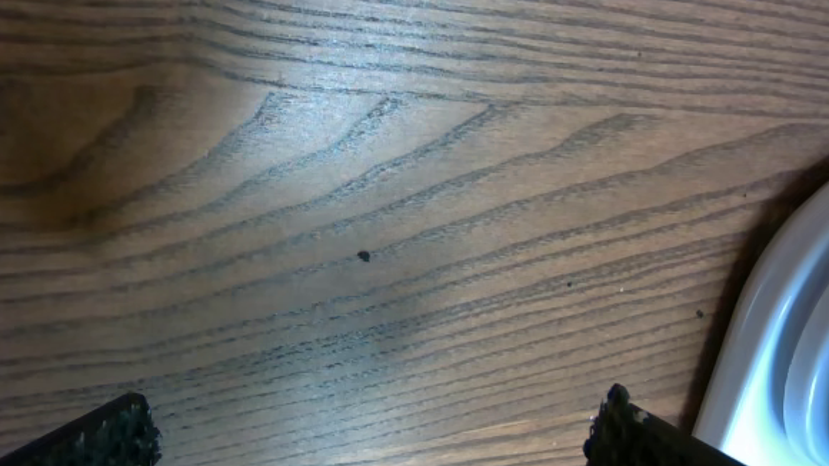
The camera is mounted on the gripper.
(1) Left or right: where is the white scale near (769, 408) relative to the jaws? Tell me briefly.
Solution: Right!
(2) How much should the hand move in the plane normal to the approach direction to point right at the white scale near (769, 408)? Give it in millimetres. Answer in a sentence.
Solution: Move the gripper 169 mm to the right and 75 mm down.
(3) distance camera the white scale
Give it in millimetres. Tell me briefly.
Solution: Somewhere near 200 mm.
